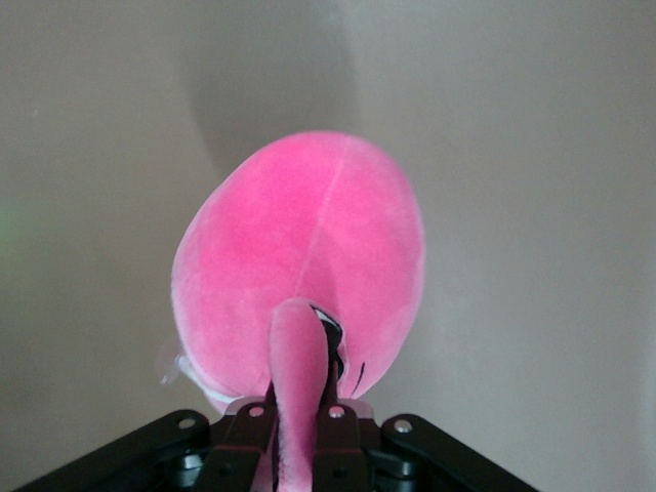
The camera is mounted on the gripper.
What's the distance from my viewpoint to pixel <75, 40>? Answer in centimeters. 40.7 cm or so.
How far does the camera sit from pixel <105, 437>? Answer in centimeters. I'd say 59.6 cm.
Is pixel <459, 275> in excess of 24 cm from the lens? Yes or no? Yes
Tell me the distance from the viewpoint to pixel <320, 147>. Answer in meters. Its depth is about 0.201 m.
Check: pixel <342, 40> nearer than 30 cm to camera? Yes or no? No
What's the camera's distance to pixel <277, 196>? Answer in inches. Maybe 7.3 in.
